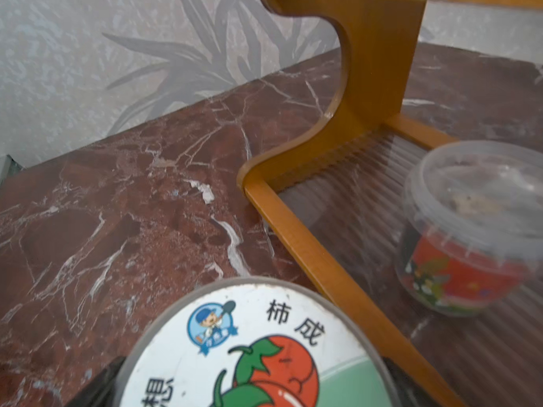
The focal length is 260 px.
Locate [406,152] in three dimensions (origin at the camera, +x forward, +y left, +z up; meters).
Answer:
(0.282, -0.134, 0.047)

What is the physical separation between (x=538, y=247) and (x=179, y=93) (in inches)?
20.26

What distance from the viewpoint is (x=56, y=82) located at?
38.9 cm

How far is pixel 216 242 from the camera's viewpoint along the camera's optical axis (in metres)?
0.232

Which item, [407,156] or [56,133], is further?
[56,133]

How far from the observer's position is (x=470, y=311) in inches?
5.96

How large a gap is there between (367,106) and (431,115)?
11.6 centimetres

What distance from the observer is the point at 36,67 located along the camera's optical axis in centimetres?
36.8

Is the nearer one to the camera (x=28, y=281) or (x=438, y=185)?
(x=438, y=185)

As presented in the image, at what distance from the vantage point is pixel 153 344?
78mm

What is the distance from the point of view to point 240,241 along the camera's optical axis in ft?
0.755

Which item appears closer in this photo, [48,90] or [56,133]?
[48,90]

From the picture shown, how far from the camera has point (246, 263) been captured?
0.214 meters

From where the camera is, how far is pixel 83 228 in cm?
26.2

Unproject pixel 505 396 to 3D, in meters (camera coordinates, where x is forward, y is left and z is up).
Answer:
(0.142, -0.119, -0.093)

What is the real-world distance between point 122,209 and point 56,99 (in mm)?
267

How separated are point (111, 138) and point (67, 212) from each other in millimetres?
153

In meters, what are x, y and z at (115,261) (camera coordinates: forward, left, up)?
(0.226, 0.142, -0.049)

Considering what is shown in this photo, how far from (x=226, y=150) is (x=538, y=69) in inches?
16.49

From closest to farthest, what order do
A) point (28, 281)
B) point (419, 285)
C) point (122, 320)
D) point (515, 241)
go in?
point (515, 241) < point (419, 285) < point (122, 320) < point (28, 281)

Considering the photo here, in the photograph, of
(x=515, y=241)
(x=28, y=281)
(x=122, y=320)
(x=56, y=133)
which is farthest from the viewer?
(x=56, y=133)

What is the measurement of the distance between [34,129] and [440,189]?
1.778ft

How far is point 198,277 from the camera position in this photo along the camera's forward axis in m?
0.208
